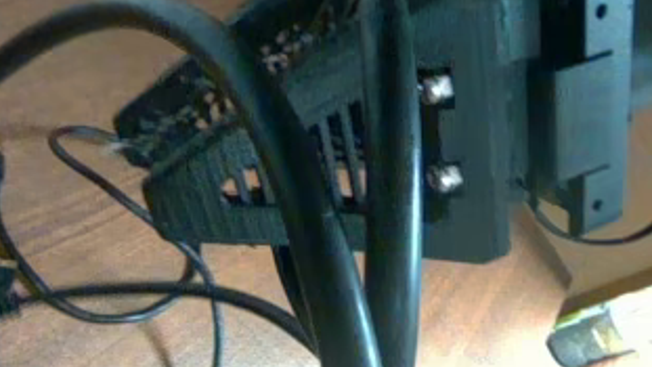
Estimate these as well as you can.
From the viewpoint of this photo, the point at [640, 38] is 16.9 centimeters away.
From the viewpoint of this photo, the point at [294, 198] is 7.6 centimeters away.
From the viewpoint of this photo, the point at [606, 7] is 13.6 centimeters away.
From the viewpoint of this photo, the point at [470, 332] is 70.2 centimeters away.
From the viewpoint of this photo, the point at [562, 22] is 13.9 centimeters away.
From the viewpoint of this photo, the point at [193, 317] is 49.0 centimeters away.
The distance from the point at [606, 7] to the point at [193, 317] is 40.7 centimeters.
